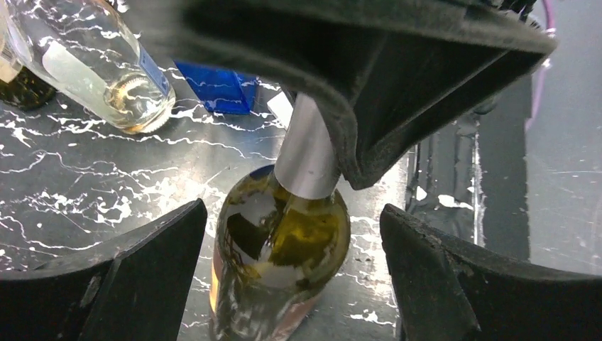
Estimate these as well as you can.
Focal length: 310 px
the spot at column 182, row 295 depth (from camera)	121 mm.
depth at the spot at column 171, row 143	377 mm.
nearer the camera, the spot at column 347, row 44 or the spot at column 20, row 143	The spot at column 347, row 44.
